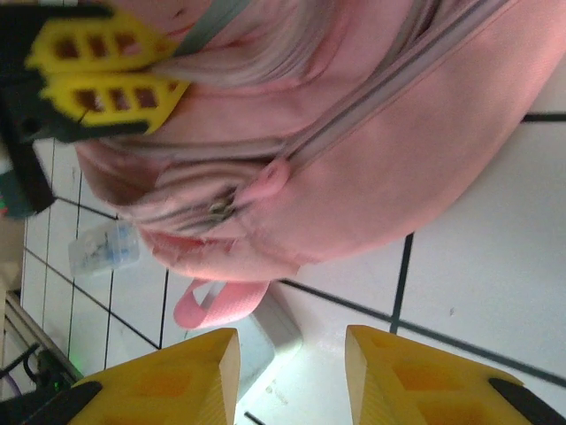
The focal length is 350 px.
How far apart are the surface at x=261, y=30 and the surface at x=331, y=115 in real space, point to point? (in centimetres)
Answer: 4.5
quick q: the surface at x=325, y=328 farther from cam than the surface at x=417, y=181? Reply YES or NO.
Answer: YES
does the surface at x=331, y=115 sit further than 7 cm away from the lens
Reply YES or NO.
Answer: YES
